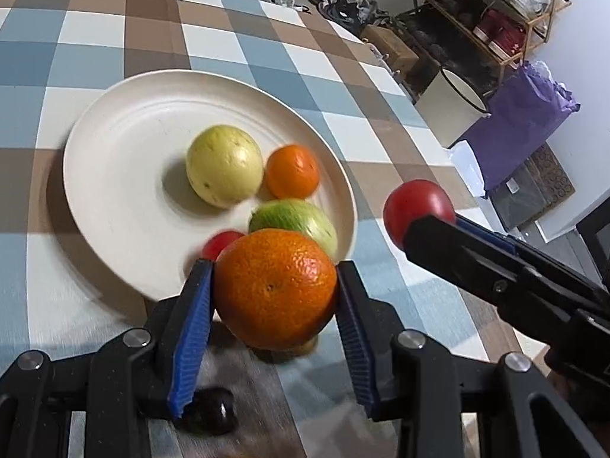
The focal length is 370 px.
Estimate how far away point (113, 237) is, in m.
0.19
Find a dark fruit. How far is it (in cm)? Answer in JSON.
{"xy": [214, 409], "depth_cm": 14.1}
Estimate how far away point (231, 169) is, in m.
0.21
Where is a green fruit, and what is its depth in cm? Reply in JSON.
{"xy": [299, 219], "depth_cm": 19.7}
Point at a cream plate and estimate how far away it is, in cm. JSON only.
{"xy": [125, 160], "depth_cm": 22.6}
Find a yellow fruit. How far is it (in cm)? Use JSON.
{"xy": [224, 166], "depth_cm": 20.7}
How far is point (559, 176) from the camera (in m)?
1.16
